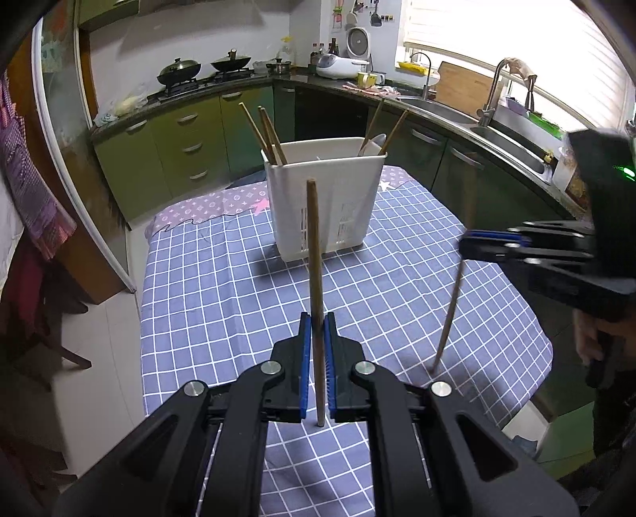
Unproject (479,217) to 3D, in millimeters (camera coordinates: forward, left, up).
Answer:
(758, -611, 159)

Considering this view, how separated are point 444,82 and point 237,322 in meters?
1.524

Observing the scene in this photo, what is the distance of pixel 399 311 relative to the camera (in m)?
0.312

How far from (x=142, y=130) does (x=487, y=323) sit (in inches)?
69.76

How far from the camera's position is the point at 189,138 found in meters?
1.322

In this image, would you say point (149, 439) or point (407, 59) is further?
point (407, 59)

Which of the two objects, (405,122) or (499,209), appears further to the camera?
(405,122)

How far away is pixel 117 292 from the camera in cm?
109.8

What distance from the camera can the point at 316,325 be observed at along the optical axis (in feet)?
0.412

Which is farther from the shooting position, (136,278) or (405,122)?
(136,278)

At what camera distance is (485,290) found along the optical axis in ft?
1.104

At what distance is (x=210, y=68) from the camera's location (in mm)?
1414

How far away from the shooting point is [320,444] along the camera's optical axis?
0.663 ft

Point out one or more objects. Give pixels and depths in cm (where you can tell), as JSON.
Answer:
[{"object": "sink", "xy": [513, 139]}, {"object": "dark wooden chopstick", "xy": [315, 259]}, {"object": "pink patterned strip", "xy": [207, 207], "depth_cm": 44.9}, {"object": "white utensil holder", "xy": [324, 199], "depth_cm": 29.1}, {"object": "blue checked cloth", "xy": [223, 286], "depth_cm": 32.8}]

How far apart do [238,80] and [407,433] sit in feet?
6.000

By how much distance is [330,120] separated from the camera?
3.858 feet

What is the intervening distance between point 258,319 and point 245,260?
0.339 feet

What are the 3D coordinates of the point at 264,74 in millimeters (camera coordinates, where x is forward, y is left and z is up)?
(1445, 390, 1416)
